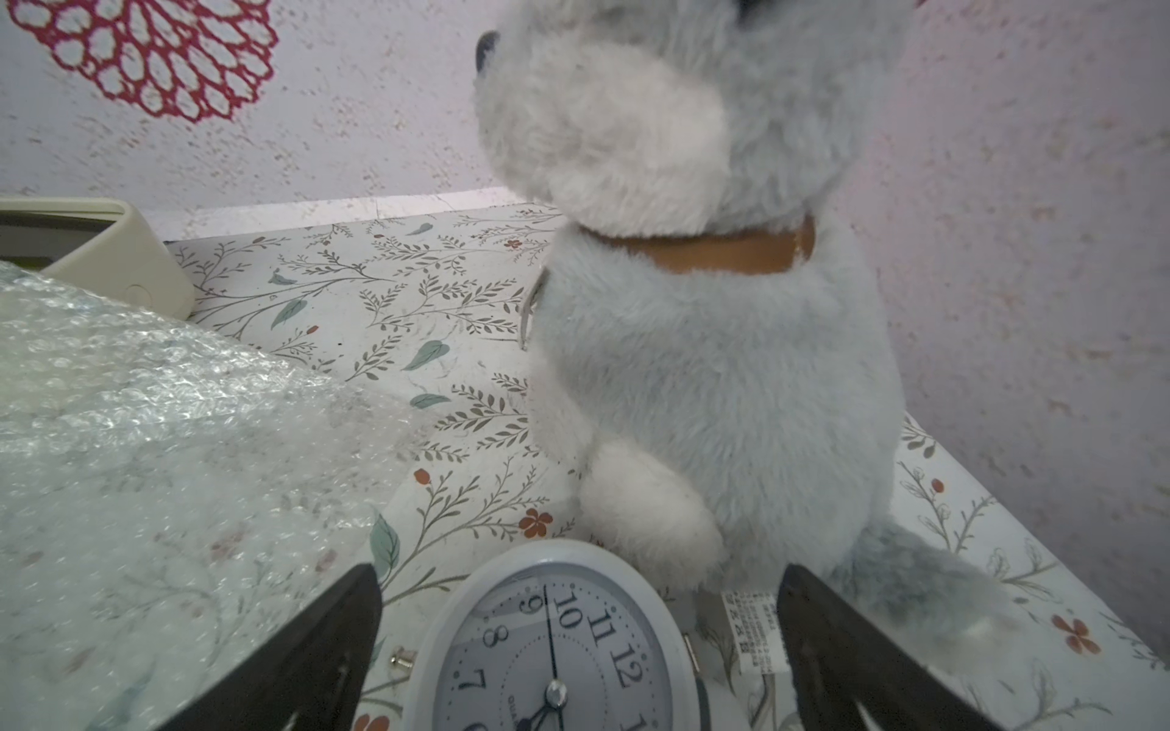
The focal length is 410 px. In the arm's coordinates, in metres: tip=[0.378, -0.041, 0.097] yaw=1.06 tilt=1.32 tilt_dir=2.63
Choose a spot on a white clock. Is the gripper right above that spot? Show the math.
White clock: pixel (557, 651)
Where the gripper would land: (582, 658)
Gap right in the image: about -0.008 m
Gap up in the image: about 0.001 m
Image right, in the arm's axes = (cos(yaw), sin(yaw)) = (cos(1.06), sin(1.06)) = (0.489, 0.872)
Image up, in the arm's axes = (-sin(yaw), cos(yaw)) = (-0.872, 0.489)
Move = gap right * image right + gap up * image up = -0.008 * (0.489, 0.872) + 0.001 * (-0.872, 0.489) = (-0.005, -0.006) m
New position = tip + move = (0.378, -0.041) + (-0.005, -0.006) = (0.373, -0.047) m
Length of the move = sqrt((-0.005)^2 + (-0.006)^2) = 0.008 m
Lined up (within 0.02 m)? 0.008 < 0.02, so yes
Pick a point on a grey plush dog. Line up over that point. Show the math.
Grey plush dog: pixel (697, 378)
Where the gripper would land: (582, 658)
Gap right in the image: about 0.034 m
Gap up in the image: about 0.049 m
Image right, in the arm's axes = (cos(yaw), sin(yaw)) = (cos(1.06), sin(1.06)) = (0.489, 0.872)
Image up, in the arm's axes = (-sin(yaw), cos(yaw)) = (-0.872, 0.489)
Move = gap right * image right + gap up * image up = 0.034 * (0.489, 0.872) + 0.049 * (-0.872, 0.489) = (-0.026, 0.054) m
New position = tip + move = (0.378, -0.041) + (-0.026, 0.054) = (0.352, 0.013) m
Length of the move = sqrt((-0.026)^2 + 0.054^2) = 0.060 m
Lined up before moving (within 0.02 m)? 0.060 >= 0.02, so no
